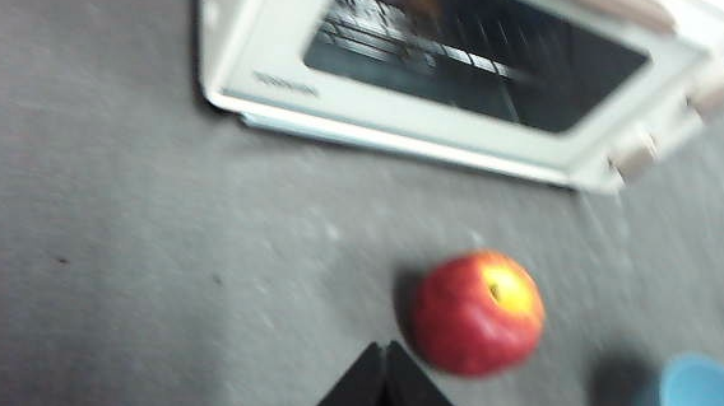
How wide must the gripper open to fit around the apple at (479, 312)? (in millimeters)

About 78 mm

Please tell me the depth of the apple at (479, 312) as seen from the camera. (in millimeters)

About 314 mm

